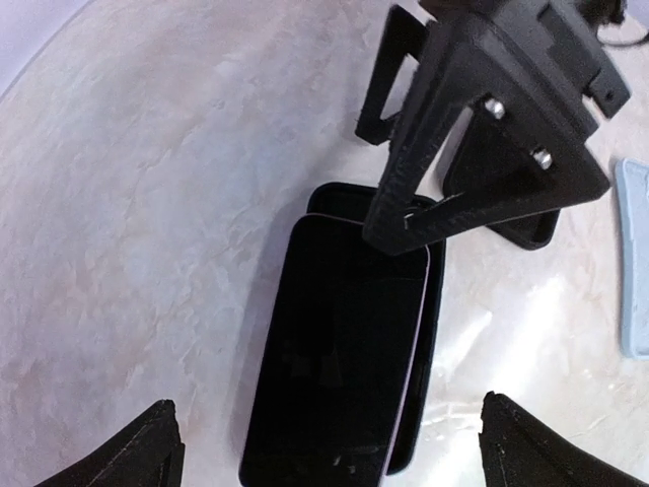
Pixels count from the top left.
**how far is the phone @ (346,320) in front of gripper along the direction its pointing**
About 0.071 m.

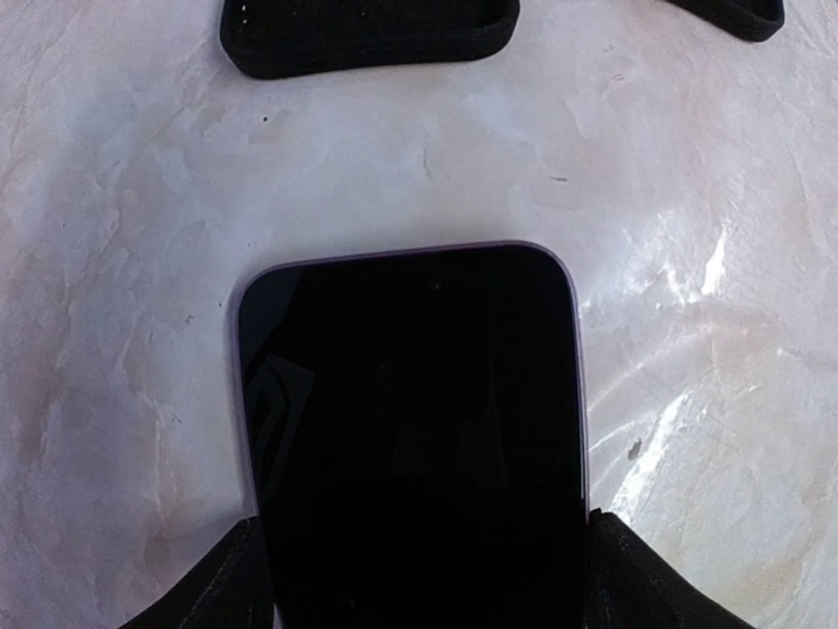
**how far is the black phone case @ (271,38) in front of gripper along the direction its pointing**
About 0.060 m.

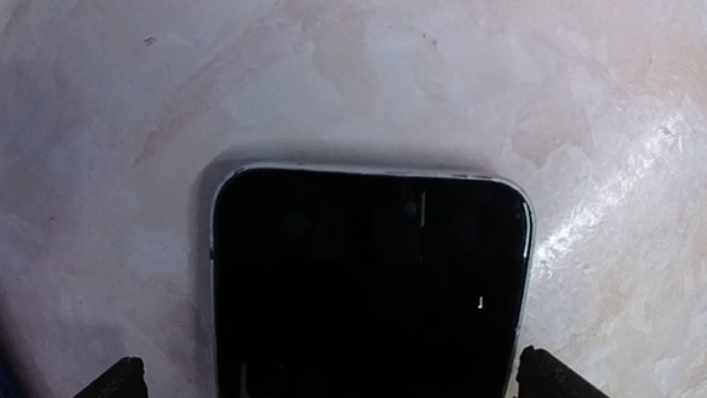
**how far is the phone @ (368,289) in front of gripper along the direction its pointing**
About 0.010 m.

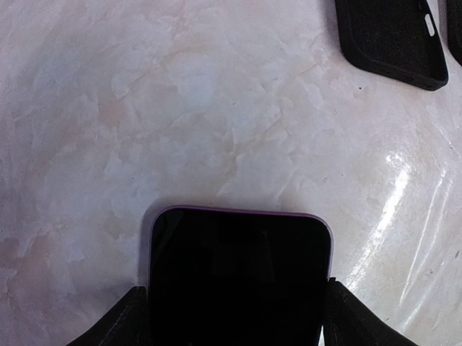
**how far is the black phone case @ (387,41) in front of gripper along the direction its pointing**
About 0.074 m.

